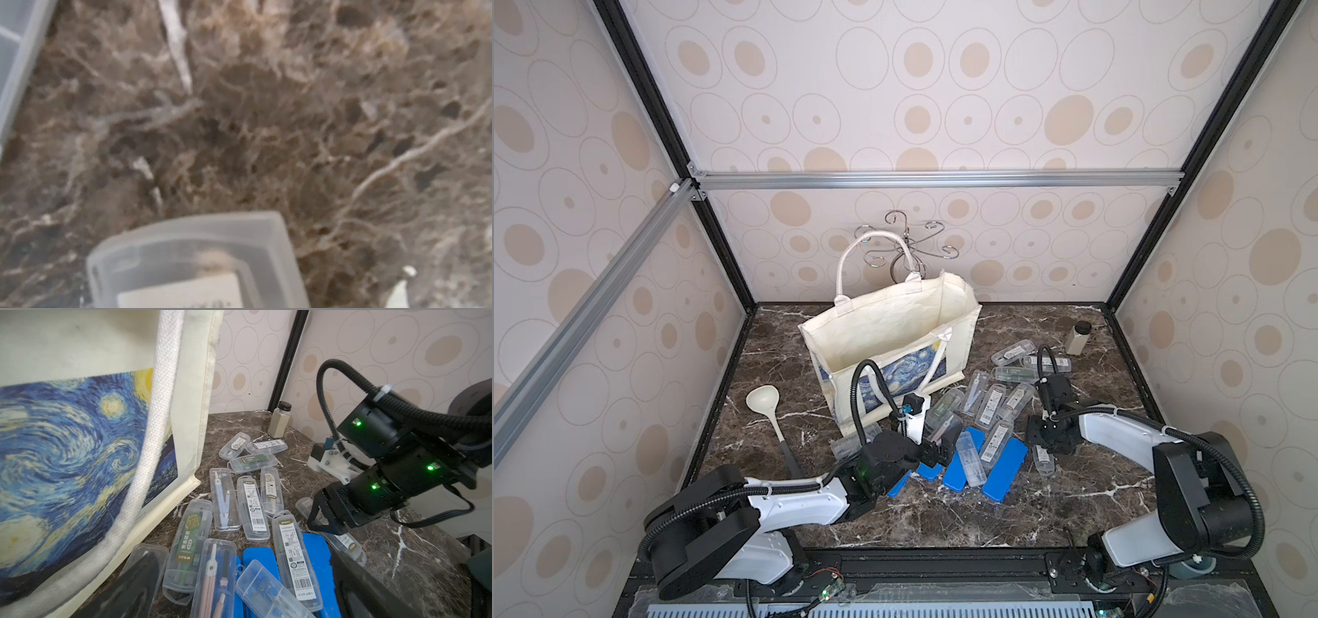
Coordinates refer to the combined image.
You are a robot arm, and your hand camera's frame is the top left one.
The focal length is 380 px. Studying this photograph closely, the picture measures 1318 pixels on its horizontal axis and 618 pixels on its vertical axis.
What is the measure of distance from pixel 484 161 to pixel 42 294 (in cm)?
10.9

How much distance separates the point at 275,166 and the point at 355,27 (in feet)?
0.11

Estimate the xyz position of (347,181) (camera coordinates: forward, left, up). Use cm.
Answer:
(8.6, -2.3, -0.6)

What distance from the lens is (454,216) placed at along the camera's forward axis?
8.5cm

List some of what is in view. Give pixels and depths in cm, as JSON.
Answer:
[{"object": "marble worktop", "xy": [471, 108], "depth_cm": 8.5}]

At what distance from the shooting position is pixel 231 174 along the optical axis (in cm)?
8.7

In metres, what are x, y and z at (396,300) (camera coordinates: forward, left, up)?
(0.087, -0.036, -0.033)

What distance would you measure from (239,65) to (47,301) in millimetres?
71

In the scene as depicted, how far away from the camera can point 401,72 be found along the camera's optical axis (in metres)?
0.09

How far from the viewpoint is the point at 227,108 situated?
0.285ft

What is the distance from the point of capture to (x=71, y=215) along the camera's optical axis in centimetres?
9.0

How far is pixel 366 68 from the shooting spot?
85 mm

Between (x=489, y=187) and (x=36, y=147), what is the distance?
0.10 meters

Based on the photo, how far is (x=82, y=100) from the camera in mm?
89

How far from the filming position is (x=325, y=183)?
8.7cm
